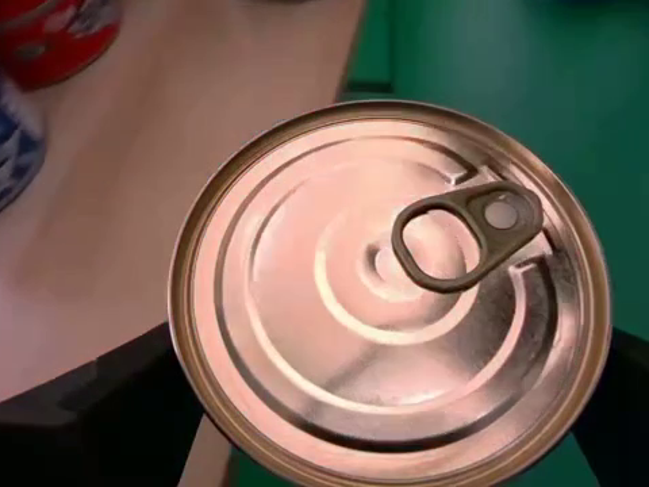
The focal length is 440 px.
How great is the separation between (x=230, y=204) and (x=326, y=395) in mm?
43

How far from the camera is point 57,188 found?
187 millimetres

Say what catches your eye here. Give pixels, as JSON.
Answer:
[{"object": "ring-pull lid", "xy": [391, 292]}]

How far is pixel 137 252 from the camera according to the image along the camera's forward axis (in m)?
0.165

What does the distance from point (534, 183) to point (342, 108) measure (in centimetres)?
4.5

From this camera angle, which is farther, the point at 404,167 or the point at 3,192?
the point at 3,192

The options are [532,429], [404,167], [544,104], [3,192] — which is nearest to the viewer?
[532,429]

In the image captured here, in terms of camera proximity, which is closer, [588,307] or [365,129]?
[588,307]

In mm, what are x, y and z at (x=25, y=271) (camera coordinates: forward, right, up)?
(167, -112, -10)

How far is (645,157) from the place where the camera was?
0.324 metres

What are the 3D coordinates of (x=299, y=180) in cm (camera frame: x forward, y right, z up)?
(9.3, -0.5, 1.3)

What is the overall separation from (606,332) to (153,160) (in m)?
0.173

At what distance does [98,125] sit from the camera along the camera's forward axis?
20.3 centimetres

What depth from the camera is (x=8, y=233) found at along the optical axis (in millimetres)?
178

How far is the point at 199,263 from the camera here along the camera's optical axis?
3.40 inches

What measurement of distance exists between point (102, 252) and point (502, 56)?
0.376 m

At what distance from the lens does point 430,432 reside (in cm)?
7.1

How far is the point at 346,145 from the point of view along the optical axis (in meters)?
0.096
